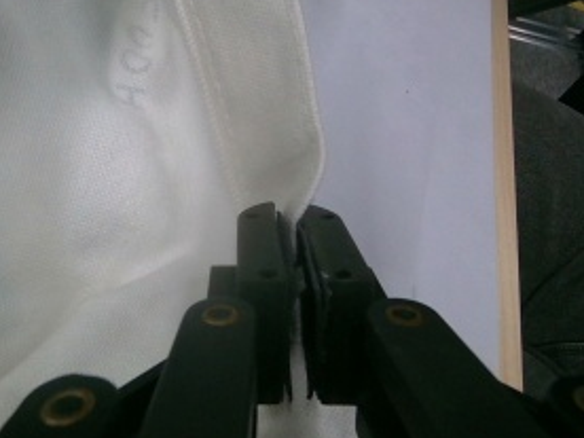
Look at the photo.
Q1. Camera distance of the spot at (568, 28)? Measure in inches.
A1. 49.4 inches.

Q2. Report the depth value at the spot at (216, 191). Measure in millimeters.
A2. 160 millimeters.

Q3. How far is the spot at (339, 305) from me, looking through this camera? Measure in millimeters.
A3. 77 millimeters.

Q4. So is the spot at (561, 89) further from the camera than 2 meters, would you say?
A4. No.

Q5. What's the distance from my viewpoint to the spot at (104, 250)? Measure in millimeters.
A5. 150 millimeters.

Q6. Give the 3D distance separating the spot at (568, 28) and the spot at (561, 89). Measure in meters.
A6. 0.210 meters.

